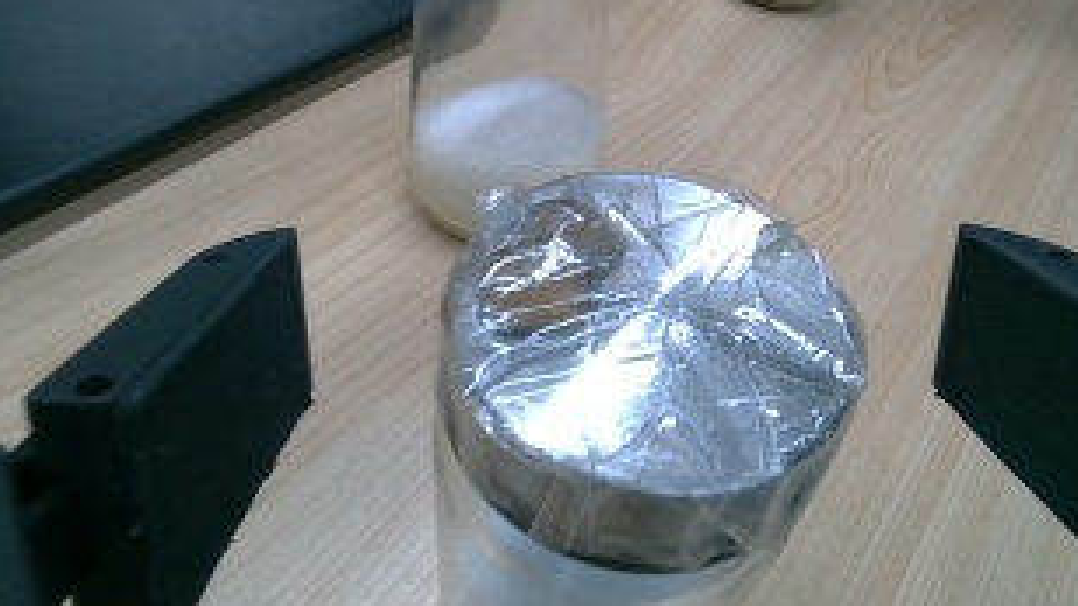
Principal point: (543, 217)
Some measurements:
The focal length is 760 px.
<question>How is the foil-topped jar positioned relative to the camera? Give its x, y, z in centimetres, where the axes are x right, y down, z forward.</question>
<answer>[1.3, 1.9, 9.0]</answer>
